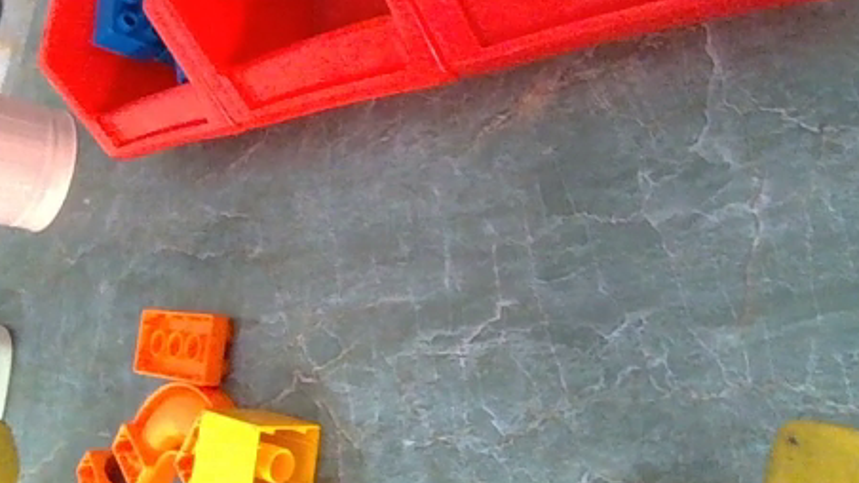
Prompt: If the orange square brick at (181, 345) were pushed to the left in the image, would it end up nearer the photo's centre?
Response: no

Prompt: Which vertical edge of the picture, right or left, is nearest to the orange square brick at (181, 345)?
Response: left

